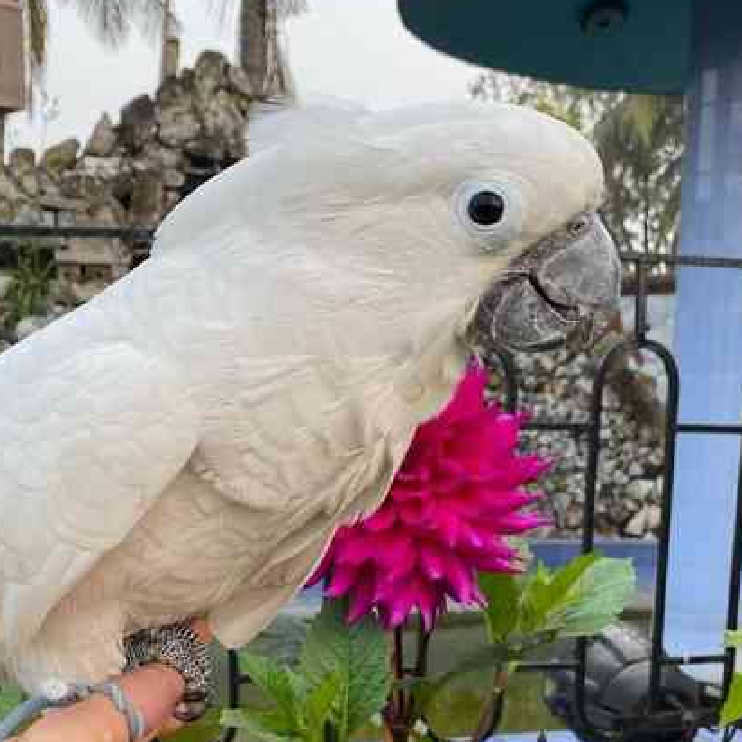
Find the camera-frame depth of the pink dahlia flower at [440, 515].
52.1cm.
